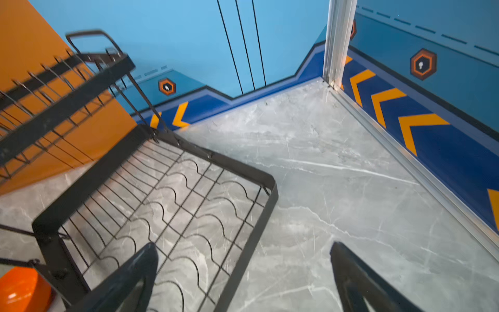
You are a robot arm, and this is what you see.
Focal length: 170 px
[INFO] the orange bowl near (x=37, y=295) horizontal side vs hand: Left.
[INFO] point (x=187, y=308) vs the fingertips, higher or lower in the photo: Lower.
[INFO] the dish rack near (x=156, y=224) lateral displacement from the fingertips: Left by 17.8 centimetres.
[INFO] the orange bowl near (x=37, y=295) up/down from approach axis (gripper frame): Down by 22.7 centimetres.
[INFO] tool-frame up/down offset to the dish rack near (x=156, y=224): Down by 19.0 centimetres.
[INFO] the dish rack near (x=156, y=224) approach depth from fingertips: 19.0 centimetres.
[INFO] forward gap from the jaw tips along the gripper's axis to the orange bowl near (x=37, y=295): 8.9 centimetres.
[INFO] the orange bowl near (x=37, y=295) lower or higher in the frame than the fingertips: Lower.
